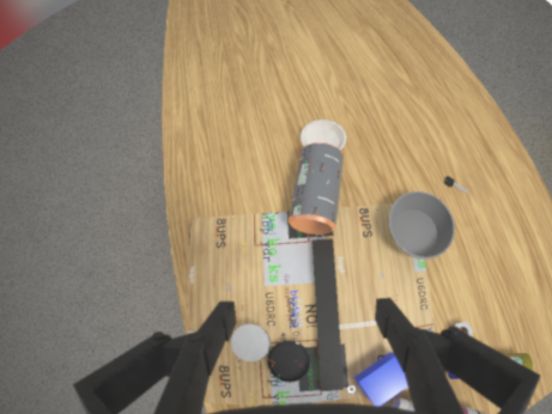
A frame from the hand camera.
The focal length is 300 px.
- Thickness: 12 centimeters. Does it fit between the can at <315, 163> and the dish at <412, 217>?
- No.
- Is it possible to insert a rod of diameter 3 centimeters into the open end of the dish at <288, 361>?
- Yes.
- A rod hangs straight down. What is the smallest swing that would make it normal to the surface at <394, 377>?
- 0 degrees.
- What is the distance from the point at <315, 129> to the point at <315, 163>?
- 12 centimeters.
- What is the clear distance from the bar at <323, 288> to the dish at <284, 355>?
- 1 centimeter.
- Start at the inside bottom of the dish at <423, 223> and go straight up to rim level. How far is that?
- 4 centimeters.
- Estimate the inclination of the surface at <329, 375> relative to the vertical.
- 90 degrees.
